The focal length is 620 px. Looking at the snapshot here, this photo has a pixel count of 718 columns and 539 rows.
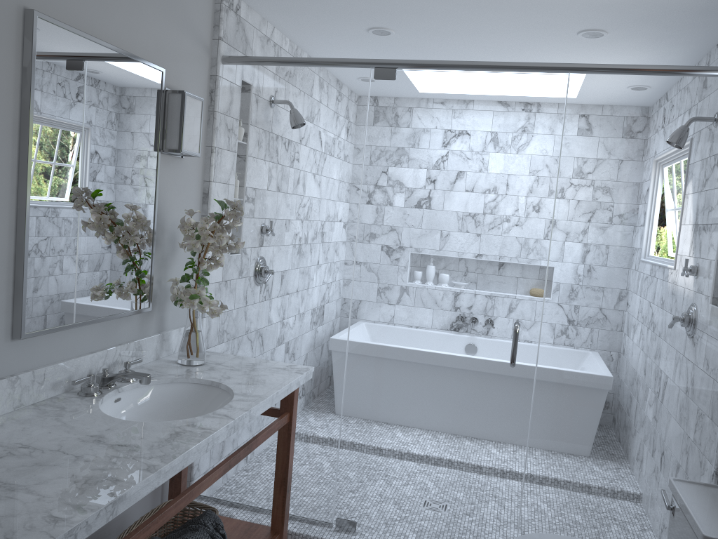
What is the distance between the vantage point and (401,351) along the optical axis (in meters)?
5.81

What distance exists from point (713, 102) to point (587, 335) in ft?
8.42

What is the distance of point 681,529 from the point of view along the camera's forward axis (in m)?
2.04

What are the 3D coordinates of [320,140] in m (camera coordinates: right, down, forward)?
(-0.44, -1.48, 7.10)

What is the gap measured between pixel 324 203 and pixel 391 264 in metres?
1.00

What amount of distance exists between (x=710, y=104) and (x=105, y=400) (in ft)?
20.2

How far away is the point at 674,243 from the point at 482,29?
4.19 metres

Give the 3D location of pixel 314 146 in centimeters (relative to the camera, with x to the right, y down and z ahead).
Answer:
(-50, -138, 699)

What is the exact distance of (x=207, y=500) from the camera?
3051 millimetres

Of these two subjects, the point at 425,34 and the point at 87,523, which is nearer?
the point at 87,523

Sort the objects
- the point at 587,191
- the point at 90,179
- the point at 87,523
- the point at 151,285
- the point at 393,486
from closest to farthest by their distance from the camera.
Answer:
the point at 87,523 → the point at 90,179 → the point at 151,285 → the point at 393,486 → the point at 587,191

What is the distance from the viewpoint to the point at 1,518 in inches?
50.6

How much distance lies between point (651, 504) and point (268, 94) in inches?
210

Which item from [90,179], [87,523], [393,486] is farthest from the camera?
[393,486]

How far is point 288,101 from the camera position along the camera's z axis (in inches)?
262

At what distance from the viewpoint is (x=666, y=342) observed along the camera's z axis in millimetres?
5338

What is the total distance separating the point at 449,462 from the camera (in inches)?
202

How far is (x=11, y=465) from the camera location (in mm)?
1532

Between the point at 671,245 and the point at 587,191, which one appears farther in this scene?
the point at 587,191

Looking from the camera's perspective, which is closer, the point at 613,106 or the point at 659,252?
the point at 613,106

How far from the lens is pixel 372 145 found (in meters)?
7.65

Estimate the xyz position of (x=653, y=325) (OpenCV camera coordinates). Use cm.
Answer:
(269, 51, 566)

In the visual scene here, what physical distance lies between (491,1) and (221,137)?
13.3 ft
